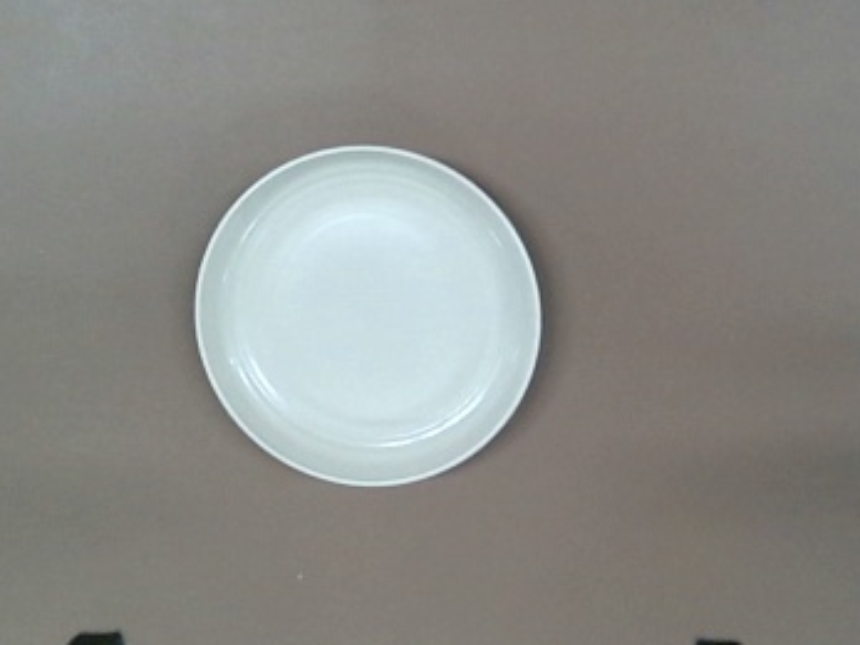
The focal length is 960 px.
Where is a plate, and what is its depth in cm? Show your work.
Position in the image: (368, 306)
Opposite edges: (197, 316), (539, 316)
Span in the image = 539 - 197 = 342 px
Actual span ≈ 19.8 cm
Distance from the camera = focal length * actual span / span in the image = 960 * 19.8 / 342 = 55.6 cm
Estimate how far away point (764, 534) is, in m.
0.587
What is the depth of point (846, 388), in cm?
56.7
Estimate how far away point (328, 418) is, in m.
0.578
